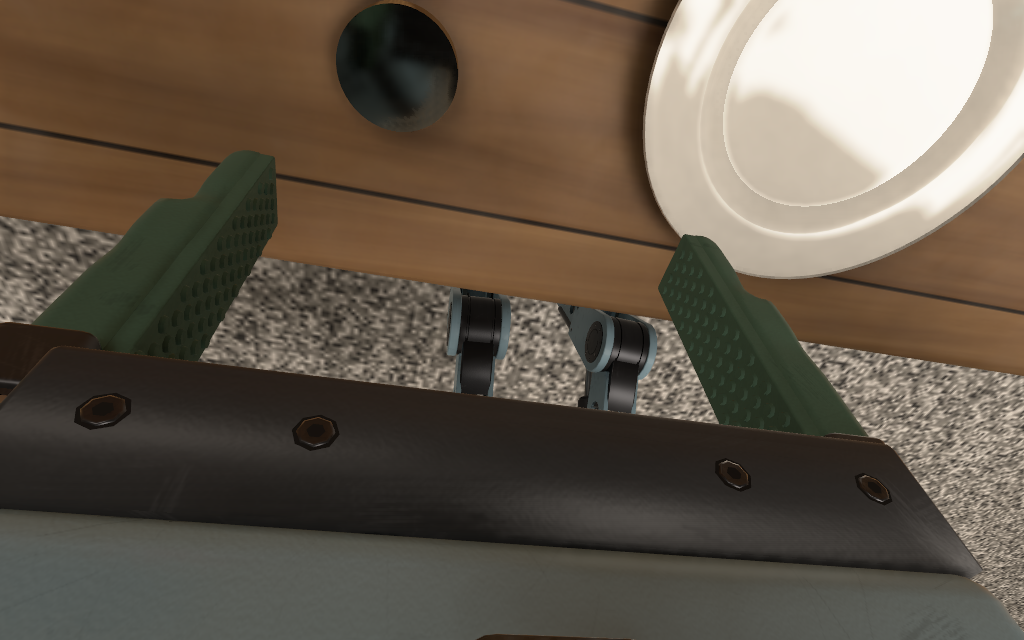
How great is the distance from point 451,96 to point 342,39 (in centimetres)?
4.2

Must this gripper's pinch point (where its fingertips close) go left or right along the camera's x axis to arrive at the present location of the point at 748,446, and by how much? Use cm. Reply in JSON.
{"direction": "right", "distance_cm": 3.9}

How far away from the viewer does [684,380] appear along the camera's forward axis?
1.549m

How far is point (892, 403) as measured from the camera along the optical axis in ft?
5.470

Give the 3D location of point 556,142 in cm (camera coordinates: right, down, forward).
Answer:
(1.9, -7.5, 22.6)

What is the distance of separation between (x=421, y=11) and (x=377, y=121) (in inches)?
1.67

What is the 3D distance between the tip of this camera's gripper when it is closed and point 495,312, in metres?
0.633

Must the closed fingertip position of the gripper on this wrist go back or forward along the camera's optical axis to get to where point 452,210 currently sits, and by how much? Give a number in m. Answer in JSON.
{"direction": "forward", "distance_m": 0.092}

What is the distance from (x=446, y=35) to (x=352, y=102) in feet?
0.142

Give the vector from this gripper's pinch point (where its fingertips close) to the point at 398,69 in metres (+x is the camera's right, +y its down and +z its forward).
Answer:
(-0.035, -0.066, 0.047)

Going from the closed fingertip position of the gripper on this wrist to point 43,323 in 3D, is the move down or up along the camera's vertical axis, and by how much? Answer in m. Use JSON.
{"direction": "down", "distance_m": 0.026}

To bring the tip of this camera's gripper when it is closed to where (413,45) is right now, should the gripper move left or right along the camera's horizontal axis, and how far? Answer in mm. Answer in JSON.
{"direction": "left", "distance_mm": 28}

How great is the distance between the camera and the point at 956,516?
2.122 meters

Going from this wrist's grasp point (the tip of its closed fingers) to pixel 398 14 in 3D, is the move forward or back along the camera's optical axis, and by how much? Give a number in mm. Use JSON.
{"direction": "forward", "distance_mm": 36}

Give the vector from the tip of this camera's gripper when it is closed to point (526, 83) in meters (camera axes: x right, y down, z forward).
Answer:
(0.013, -0.067, 0.060)

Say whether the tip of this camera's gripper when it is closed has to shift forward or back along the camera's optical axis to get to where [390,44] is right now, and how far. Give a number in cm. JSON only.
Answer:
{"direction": "forward", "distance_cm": 4.1}

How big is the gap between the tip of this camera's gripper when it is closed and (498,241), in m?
0.104

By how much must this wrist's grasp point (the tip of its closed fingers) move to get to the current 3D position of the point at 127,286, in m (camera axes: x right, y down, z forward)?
(-0.054, 0.020, -0.064)

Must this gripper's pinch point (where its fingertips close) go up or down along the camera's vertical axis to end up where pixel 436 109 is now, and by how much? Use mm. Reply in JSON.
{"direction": "up", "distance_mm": 55}

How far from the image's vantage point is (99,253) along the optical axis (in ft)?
3.899
